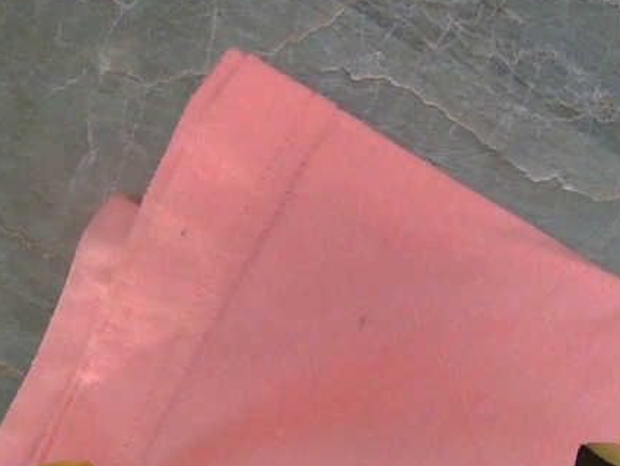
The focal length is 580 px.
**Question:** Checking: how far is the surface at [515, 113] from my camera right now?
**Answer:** 0.136 m

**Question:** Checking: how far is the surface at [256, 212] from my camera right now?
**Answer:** 0.139 m

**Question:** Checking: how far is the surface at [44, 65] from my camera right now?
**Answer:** 0.143 m

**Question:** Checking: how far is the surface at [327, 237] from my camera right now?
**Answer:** 0.138 m

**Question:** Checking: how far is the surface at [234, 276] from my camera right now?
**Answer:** 0.140 m

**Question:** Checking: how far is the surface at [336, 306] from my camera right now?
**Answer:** 0.139 m

